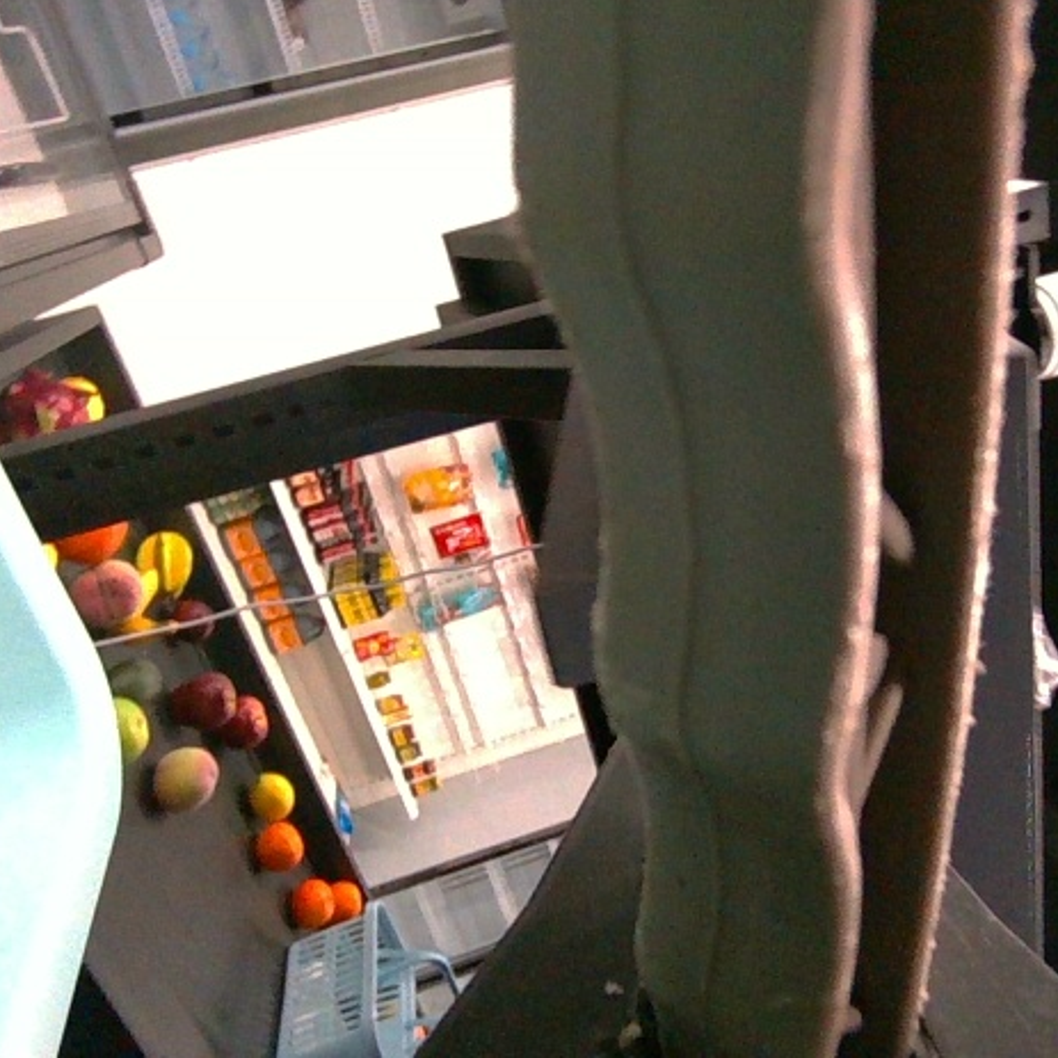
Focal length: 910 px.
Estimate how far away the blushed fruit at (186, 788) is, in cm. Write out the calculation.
Real size: about 7.6 cm
Opposite edges: (186, 748), (186, 810)
Apparent size = 810 - 748 = 62 px
Distance = focal length * real size / apparent size = 910 * 7.6 / 62 = 111.5 cm
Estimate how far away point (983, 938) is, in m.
0.073
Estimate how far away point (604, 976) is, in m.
0.068
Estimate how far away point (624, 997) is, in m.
0.067
